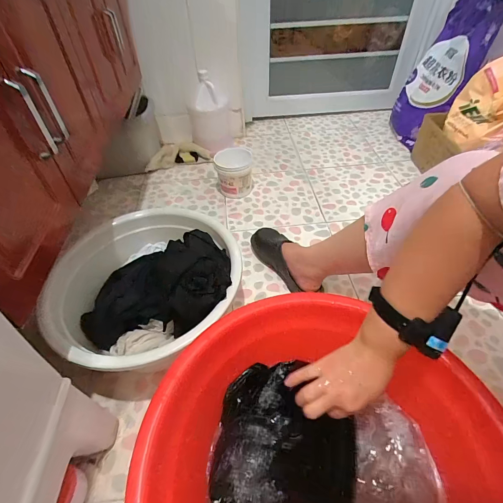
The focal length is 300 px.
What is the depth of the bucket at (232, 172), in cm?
98.4
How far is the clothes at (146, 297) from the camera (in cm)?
62.8
